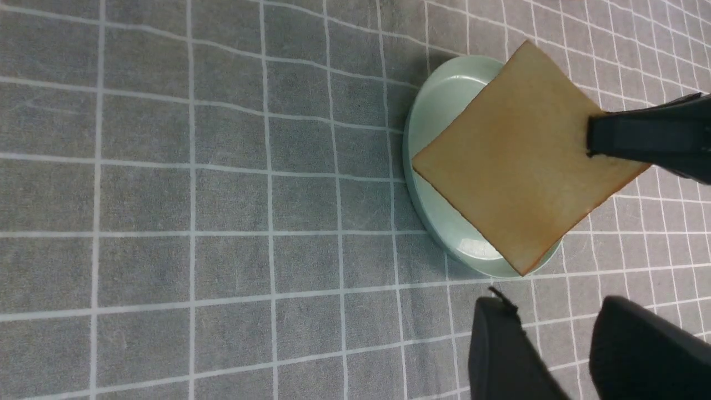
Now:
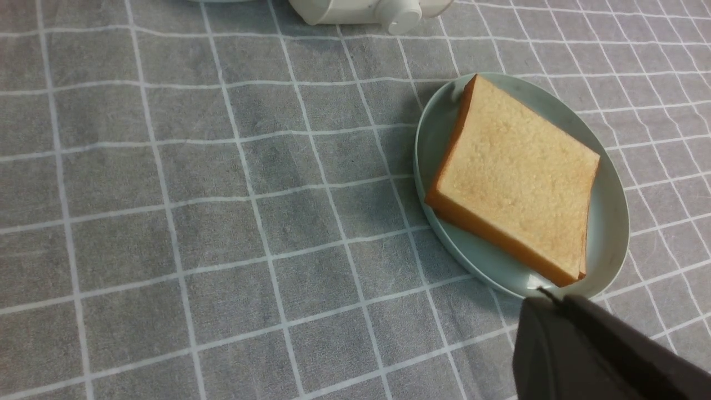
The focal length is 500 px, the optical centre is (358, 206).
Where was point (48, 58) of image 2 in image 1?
out of view
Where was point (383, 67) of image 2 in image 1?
[406, 25]
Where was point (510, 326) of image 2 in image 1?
[451, 281]
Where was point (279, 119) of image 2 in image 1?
[304, 48]
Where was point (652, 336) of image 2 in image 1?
[560, 320]
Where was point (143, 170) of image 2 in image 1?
[175, 61]
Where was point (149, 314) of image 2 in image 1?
[159, 193]
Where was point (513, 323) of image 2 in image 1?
[454, 280]
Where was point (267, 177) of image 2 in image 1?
[282, 99]
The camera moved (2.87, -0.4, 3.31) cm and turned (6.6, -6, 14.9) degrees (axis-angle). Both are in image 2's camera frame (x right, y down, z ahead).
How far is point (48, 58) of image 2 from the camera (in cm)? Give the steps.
In image 1: out of view, so can't triangulate
Depth ≈ 27.0 cm
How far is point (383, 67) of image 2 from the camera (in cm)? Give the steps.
In image 1: (406, 25)
Lens distortion: small
Corrected for the turn = (406, 25) rotated by (-6.6, 6, -14.9) degrees = (416, 73)
Shift in x = 416 − 383 = 33 px
Pixels from centre = 416 − 358 = 58 px
Depth = (focal length × move right − pixels from centre × move ahead) / shift = (500 × 2.87 − 58 × 3.31) / 33 = (1435 − 191.98) / 33 = 1243.02 / 33 = 37.7 cm
